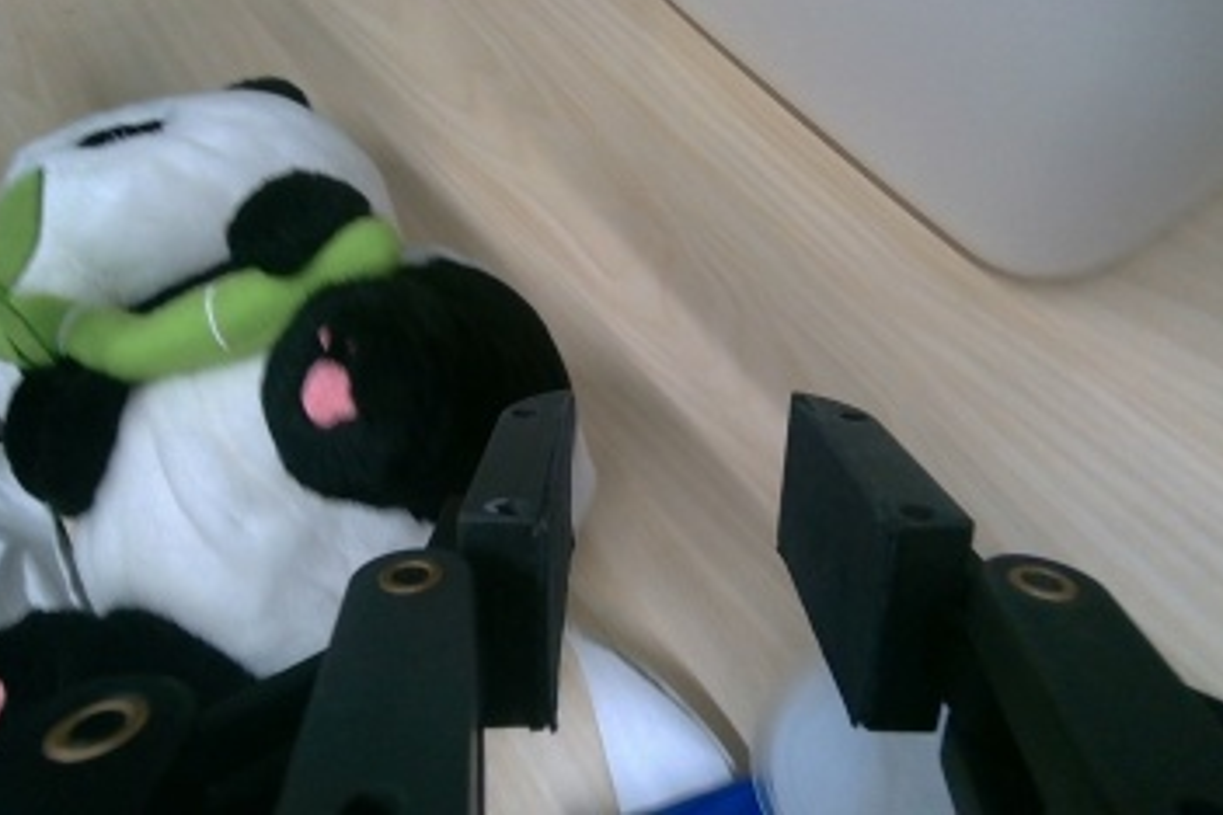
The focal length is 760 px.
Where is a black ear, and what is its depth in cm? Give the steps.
Location: (304, 203)
Edges: (235, 263), (338, 181)
Span in the image = sqrt((338 - 235)^2 + (263 - 181)^2) = 132 px
Actual span ≈ 3.3 cm
Depth = focal length * actual span / span in the image = 760 * 3.3 / 132 = 19.0 cm
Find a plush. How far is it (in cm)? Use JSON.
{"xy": [259, 367], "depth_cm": 17.9}
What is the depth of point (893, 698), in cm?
7.6
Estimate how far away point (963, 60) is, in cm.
19.4
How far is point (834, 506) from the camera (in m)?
0.087
